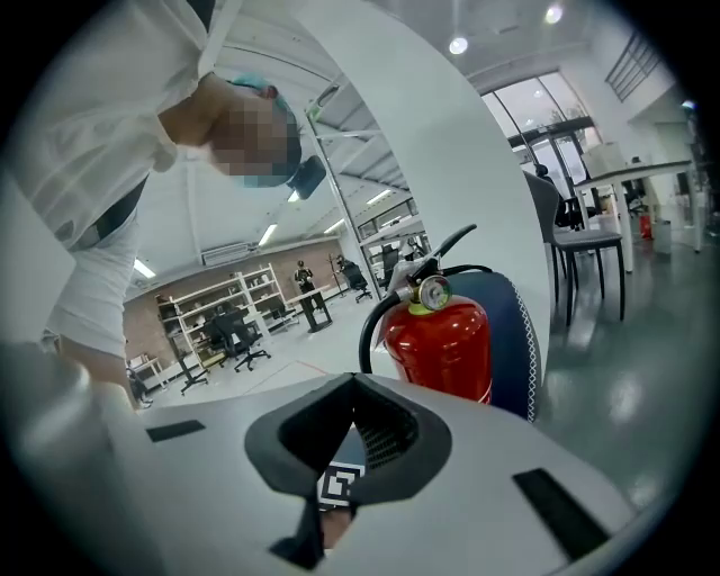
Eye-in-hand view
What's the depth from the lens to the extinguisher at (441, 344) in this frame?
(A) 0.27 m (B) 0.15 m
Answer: B
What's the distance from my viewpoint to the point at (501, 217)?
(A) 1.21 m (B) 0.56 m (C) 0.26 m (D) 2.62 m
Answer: C
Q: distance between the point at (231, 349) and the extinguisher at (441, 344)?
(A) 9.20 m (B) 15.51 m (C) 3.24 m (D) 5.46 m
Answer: C
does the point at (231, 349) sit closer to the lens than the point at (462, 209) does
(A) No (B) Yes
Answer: A
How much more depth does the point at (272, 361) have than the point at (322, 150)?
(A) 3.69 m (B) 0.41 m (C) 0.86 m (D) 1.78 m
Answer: D
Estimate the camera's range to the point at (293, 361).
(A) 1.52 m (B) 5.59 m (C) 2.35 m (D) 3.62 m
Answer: C
